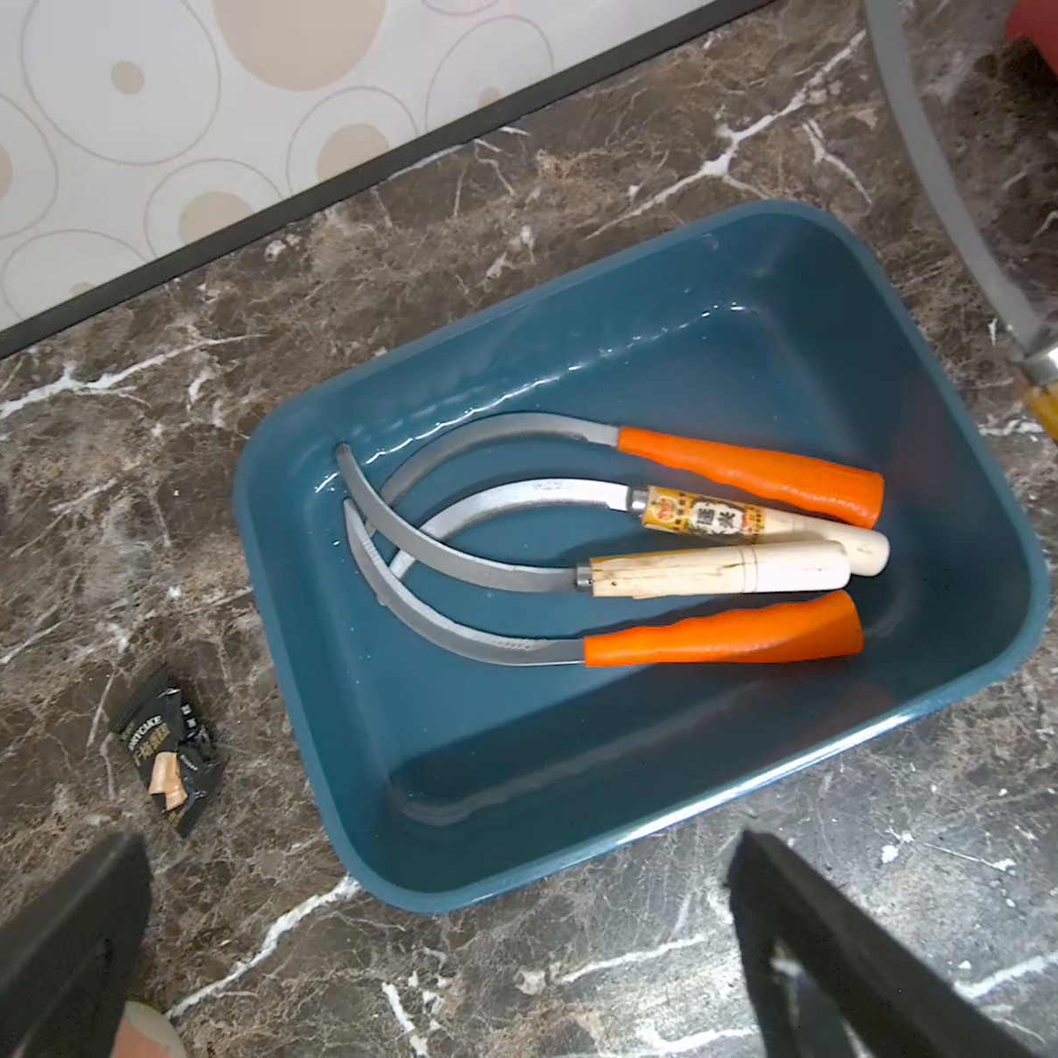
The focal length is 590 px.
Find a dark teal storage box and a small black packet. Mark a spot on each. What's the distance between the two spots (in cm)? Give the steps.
Dark teal storage box: pixel (740, 332), depth ≈ 36.6 cm
Small black packet: pixel (163, 736), depth ≈ 33.9 cm
Offset in the image plane ≈ 41.1 cm
Depth offset = 36.6 - 33.9 = 2.7 cm
Distance = √(offset in the image plane² + depth offset²) = √(41.1² + 2.7²) = 41.2 cm
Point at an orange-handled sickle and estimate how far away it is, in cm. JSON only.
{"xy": [822, 487], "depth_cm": 33.0}
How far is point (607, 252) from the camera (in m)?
0.395
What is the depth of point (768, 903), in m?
0.086
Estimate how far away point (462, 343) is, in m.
0.326
